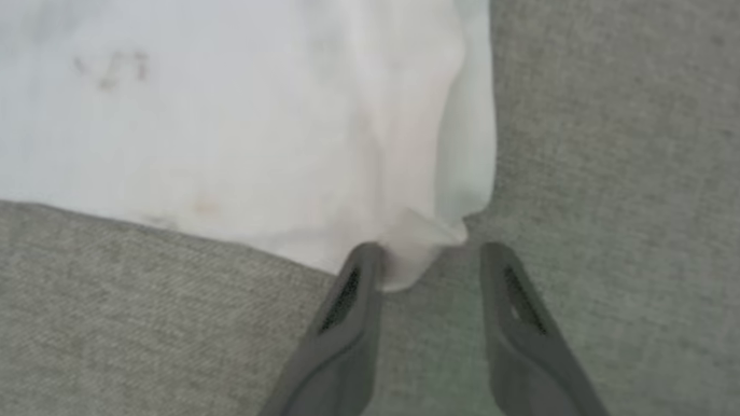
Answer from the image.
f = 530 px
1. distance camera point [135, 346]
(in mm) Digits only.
107
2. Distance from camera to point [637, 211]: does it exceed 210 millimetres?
No.
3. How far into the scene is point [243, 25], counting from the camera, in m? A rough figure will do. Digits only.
0.11
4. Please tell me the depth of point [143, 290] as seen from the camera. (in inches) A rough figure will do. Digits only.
4
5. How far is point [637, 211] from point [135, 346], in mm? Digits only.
109
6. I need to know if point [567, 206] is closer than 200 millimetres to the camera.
Yes.
